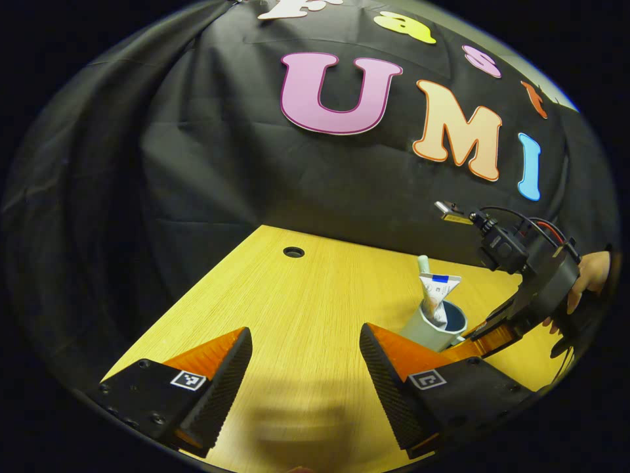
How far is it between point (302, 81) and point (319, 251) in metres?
0.548

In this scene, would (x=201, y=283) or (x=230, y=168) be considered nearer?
(x=201, y=283)

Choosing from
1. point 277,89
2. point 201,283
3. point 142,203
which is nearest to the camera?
point 201,283

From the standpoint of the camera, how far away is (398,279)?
0.496 m

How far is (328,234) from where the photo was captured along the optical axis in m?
0.644

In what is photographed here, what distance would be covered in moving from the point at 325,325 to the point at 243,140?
1.820 feet

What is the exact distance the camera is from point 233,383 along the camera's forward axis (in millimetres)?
84

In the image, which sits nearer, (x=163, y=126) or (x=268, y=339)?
(x=268, y=339)

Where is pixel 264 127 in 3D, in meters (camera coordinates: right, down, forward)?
(-0.136, -0.337, 0.491)

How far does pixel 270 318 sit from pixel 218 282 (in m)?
0.139

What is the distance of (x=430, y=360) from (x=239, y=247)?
0.506m

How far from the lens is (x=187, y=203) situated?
0.559 metres

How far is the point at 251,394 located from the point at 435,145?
2.406 ft

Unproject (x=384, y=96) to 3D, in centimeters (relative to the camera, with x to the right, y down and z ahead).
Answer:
(19.1, -43.0, 42.9)

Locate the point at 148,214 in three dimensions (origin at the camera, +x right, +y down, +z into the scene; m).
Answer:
(-0.562, -0.088, 0.546)

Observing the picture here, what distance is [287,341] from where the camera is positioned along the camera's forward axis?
0.899 ft

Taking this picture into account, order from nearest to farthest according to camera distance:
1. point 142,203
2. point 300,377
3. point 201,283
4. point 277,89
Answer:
point 300,377 → point 201,283 → point 277,89 → point 142,203

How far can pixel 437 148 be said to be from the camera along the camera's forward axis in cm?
48.5

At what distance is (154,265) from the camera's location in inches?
24.38

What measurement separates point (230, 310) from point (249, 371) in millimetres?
130

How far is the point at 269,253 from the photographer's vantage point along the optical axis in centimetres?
51.9

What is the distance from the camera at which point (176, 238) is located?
604 millimetres

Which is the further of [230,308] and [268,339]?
[230,308]
